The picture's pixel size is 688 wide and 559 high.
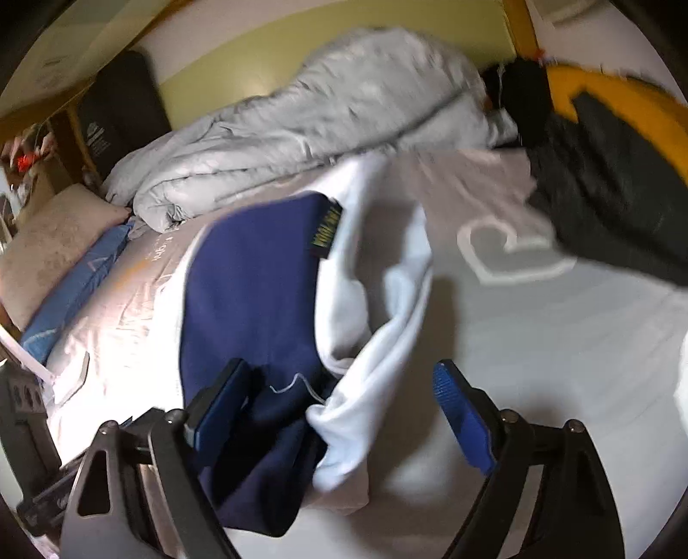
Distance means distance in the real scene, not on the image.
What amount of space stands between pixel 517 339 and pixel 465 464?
99mm

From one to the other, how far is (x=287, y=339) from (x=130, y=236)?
1034 millimetres

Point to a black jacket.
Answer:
[602, 189]

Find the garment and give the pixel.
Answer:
[258, 284]

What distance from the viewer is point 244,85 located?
707mm

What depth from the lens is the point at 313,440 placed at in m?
0.103

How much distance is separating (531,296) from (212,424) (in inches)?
9.30

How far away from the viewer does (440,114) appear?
45.7cm

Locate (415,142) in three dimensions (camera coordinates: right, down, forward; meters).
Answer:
(0.164, -0.330, 0.512)

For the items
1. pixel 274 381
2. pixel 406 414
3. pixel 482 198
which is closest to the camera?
pixel 274 381

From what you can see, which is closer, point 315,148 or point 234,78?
point 315,148

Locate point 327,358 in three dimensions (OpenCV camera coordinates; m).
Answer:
(-0.006, 0.029, 0.107)

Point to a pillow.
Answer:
[47, 241]

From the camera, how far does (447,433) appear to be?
0.443ft

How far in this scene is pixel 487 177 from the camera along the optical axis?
355 mm

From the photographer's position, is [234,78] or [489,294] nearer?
[489,294]

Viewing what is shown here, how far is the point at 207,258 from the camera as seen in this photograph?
0.140 m

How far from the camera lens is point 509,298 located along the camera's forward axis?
0.192 metres

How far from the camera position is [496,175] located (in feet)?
1.165

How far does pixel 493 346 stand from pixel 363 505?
140 mm
